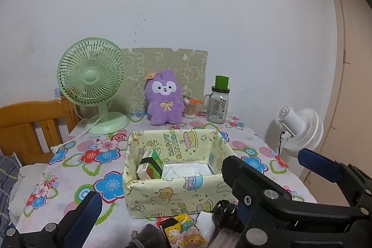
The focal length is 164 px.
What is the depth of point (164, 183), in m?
0.219
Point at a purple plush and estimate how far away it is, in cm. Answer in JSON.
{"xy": [165, 98], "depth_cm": 56.9}
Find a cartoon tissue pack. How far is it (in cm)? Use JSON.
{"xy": [186, 237], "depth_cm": 21.0}
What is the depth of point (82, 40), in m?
0.335
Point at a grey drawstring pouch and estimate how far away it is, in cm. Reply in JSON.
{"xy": [148, 242], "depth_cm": 19.8}
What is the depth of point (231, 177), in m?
0.096
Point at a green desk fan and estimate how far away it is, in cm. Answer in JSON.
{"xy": [90, 79], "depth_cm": 39.1}
